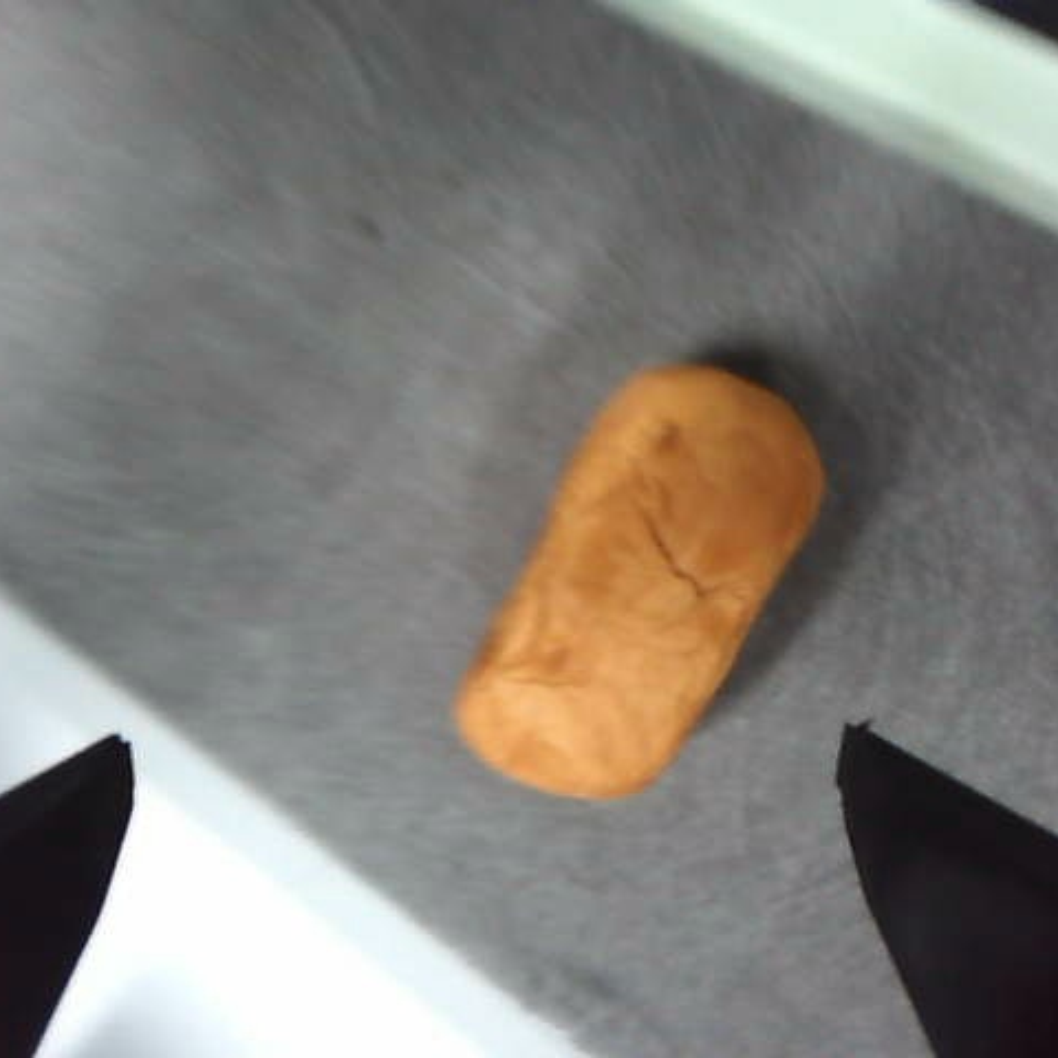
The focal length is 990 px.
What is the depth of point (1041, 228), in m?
0.20
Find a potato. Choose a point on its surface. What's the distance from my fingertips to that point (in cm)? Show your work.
Where the fingertips would meet: at (493, 764), depth ≈ 12.3 cm
Potato: at (644, 578), depth ≈ 18.1 cm
Ahead = object depth - fingertip depth = 18.1 - 12.3 = 5.8 cm
Right of the fingertips ≈ 2.8 cm
Down from the fingertips ≈ -2.0 cm
Total distance = √(ahead² + right² + down²) = √(5.8² + 2.8² + (-2.0)²) = 6.7 cm
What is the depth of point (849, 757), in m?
0.12
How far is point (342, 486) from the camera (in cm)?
25.1
